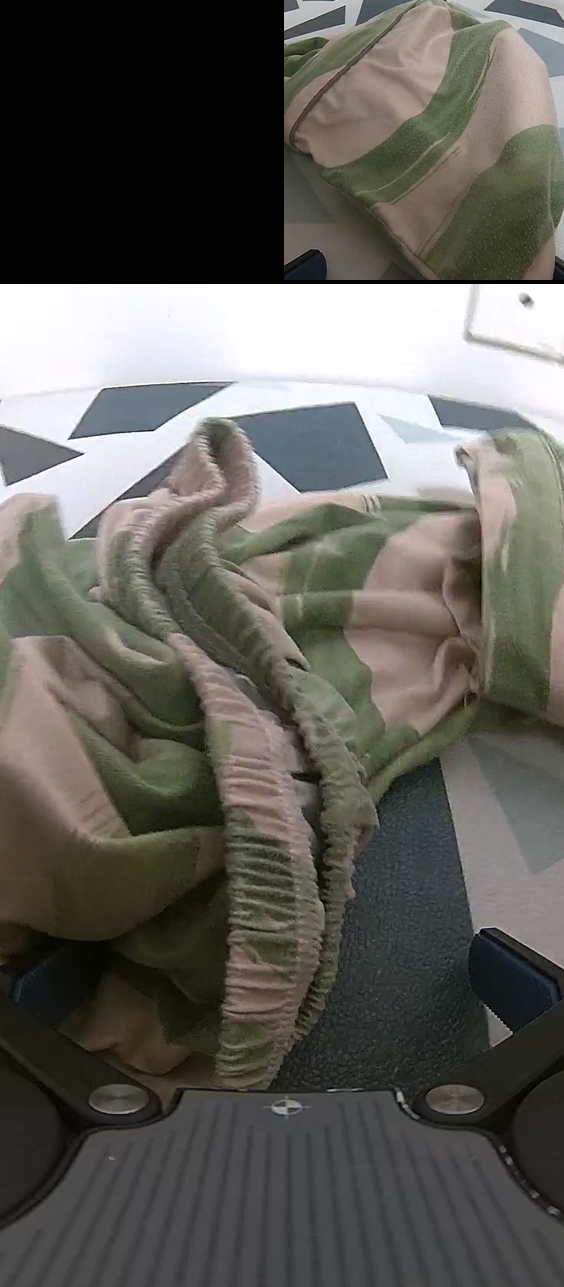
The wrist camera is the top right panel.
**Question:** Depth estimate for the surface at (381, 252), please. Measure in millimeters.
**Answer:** 154

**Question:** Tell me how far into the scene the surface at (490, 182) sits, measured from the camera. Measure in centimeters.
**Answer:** 12.1

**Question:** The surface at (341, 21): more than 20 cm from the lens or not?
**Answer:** Yes

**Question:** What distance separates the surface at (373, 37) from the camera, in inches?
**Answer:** 7.6

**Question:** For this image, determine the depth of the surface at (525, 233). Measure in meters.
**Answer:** 0.106

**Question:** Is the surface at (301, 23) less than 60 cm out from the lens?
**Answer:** Yes

